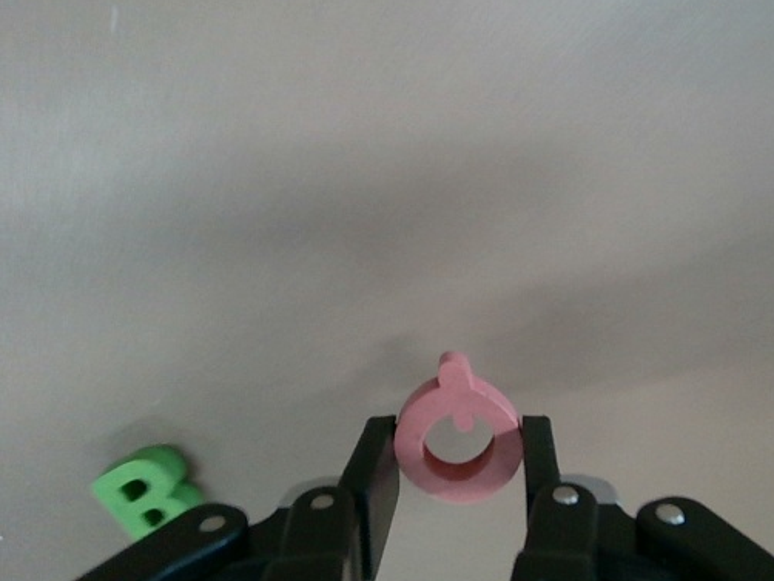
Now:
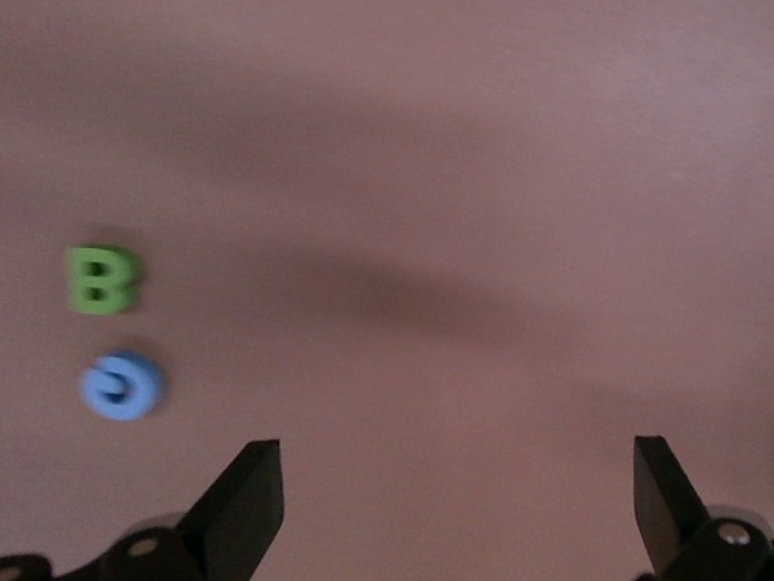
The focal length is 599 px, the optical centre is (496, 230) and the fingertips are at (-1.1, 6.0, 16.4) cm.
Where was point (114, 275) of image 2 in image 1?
[162, 482]
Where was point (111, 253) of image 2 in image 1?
[140, 460]
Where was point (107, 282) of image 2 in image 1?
[159, 496]
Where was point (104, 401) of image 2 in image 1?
out of view
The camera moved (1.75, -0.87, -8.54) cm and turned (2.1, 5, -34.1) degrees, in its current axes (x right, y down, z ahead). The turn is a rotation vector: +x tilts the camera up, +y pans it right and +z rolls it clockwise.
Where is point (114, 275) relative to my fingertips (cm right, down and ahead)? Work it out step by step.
Same point in image 1: (162, 482)
Lens distortion: small
With the camera's turn undone = (162, 482) rotated by (-2.1, -5, 34.1) degrees = (-11, 259)
Shift in x = -11 − 114 = -125 px
Pixels from centre = -11 − 496 = -507 px
Depth = (focal length × move right − pixels from centre × move ahead) ÷ shift = (599 × 1.75 − (-507) × (-8.54)) ÷ (-125) = (1048.25 − 4329.78) ÷ (-125) = -3281.53 ÷ (-125) = 26.3 cm
Right of the camera ≈ -17.0 cm
Down from the camera ≈ 2.0 cm
From the fingertips = (right, down, depth) − fingertips = (-17.0, 2.0, 26.3) − (-1.1, 6.0, 16.4) = (-15.9, -4.0, 9.9) cm
Between the fingers? no
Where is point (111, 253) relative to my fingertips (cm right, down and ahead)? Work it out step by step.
Same point in image 1: (140, 460)
Lens distortion: small
With the camera's turn undone = (140, 460) rotated by (-2.1, -5, 34.1) degrees = (-17, 226)
Shift in x = -17 − 111 = -128 px
Pixels from centre = -17 − 496 = -513 px
Depth = (focal length × move right − pixels from centre × move ahead) ÷ shift = (599 × 1.75 − (-513) × (-8.54)) ÷ (-128) = (1048.25 − 4381.02) ÷ (-128) = -3332.77 ÷ (-128) = 26.0 cm
Right of the camera ≈ -16.9 cm
Down from the camera ≈ 1.0 cm
From the fingertips = (right, down, depth) − fingertips = (-16.9, 1.0, 26.0) − (-1.1, 6.0, 16.4) = (-15.8, -5.0, 9.6) cm
Between the fingers? no
